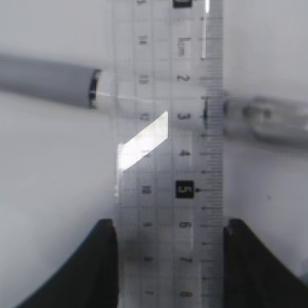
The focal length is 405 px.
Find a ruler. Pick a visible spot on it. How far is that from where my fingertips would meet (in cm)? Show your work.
Where the fingertips would meet: at (168, 231), depth ≈ 12.1 cm
Ruler: at (168, 154), depth ≈ 11.4 cm
Forward = object depth - fingertip depth = 11.4 - 12.1 = -0.7 cm
Right of the fingertips ≈ 0.0 cm
Down from the fingertips ≈ -2.3 cm
Straight-line distance = √(forward² + right² + down²) = √((-0.7)² + 0.0² + (-2.3)²) = 2.4 cm
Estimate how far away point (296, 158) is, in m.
0.121
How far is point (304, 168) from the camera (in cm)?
12.1
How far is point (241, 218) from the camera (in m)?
0.124
